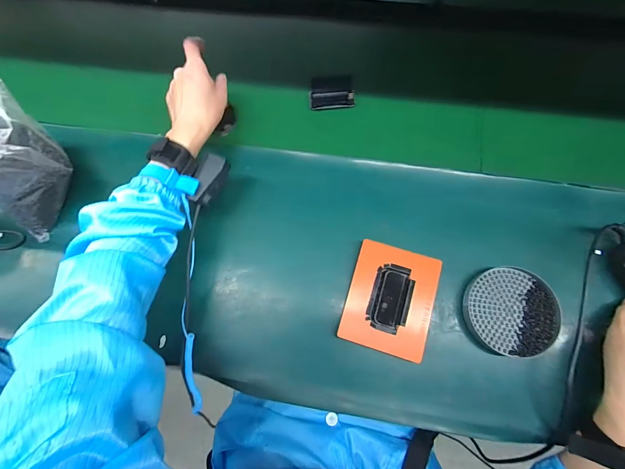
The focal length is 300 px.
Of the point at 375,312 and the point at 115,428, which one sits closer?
the point at 115,428

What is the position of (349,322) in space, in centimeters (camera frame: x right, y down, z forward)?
(4.8, 11.4, 39.2)

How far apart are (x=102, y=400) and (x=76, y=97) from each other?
1004 mm

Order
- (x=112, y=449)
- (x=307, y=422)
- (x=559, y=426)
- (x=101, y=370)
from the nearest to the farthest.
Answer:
(x=112, y=449) → (x=101, y=370) → (x=559, y=426) → (x=307, y=422)

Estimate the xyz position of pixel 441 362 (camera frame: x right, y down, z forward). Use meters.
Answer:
(0.164, 0.162, 0.382)

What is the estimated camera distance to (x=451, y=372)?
37.9 cm

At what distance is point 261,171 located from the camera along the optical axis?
1.546 feet

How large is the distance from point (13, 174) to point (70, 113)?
65.1 centimetres

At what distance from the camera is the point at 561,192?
42.1 centimetres

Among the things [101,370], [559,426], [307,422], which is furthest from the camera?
[307,422]

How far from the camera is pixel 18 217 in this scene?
0.434m

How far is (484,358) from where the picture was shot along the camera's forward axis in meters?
0.381

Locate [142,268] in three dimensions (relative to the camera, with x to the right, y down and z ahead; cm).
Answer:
(-19.0, 3.8, 33.9)

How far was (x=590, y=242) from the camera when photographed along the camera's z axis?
0.388m

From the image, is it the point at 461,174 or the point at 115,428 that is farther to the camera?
the point at 461,174

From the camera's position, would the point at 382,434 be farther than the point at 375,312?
Yes

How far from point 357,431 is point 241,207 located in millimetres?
404

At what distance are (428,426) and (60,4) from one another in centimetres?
123.5

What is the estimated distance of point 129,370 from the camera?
0.834 ft

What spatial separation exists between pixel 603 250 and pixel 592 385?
0.181 metres

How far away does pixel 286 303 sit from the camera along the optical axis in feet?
1.391

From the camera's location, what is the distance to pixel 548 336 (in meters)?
0.376

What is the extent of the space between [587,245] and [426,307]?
0.724ft
